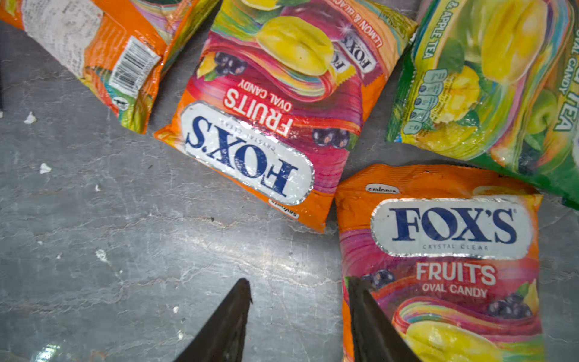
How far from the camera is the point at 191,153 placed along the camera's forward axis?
0.135 m

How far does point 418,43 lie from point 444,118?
0.050 m

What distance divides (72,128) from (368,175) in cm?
24.2

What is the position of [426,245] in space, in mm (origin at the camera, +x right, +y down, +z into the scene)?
(80, 42, 128)

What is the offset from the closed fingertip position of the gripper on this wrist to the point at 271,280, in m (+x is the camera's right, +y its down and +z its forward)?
(-0.019, 0.029, 0.068)

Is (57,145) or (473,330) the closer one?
(473,330)

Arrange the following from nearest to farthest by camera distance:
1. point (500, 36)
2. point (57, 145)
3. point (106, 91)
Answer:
point (500, 36), point (106, 91), point (57, 145)

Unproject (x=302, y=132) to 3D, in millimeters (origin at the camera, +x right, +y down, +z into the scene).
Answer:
(3, -24, 126)

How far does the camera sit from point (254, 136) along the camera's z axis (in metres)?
0.128

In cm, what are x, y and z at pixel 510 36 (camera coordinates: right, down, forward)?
(12.2, -7.4, 11.6)

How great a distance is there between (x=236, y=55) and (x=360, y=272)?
0.500 ft

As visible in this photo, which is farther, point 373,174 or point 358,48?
point 373,174

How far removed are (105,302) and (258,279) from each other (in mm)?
133

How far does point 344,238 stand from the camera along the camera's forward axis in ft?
0.460

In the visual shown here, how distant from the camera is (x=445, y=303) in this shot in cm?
12.6

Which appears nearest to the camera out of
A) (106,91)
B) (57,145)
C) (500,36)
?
(500,36)

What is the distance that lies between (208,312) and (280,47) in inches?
7.64

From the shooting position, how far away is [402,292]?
12.9cm

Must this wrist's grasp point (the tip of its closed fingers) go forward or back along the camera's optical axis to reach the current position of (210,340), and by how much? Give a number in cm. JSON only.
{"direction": "back", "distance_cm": 3.1}

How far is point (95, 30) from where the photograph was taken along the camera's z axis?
0.136m

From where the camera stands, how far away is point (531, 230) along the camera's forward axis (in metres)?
0.127

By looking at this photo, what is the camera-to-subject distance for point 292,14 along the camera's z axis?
128mm

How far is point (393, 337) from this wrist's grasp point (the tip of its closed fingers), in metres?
0.048

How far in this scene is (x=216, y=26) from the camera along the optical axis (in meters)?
0.137

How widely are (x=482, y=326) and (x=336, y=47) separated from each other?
17.9 cm

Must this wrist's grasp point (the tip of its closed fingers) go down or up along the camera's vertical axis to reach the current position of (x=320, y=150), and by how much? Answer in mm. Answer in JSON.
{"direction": "up", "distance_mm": 64}
